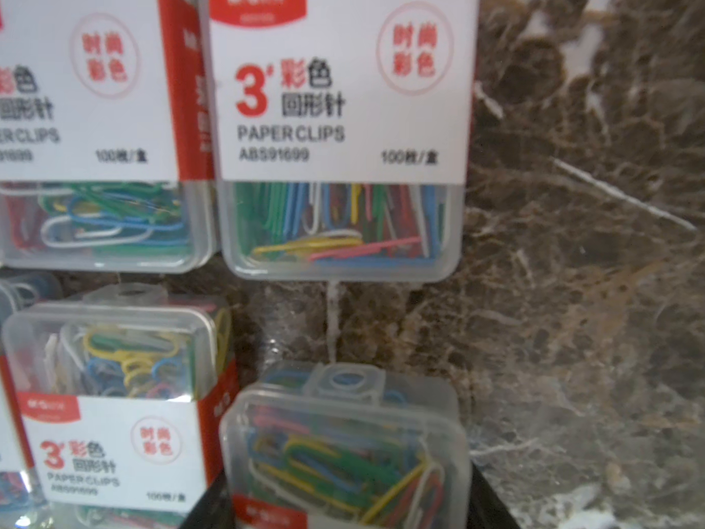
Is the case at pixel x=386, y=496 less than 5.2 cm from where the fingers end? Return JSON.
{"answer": true}
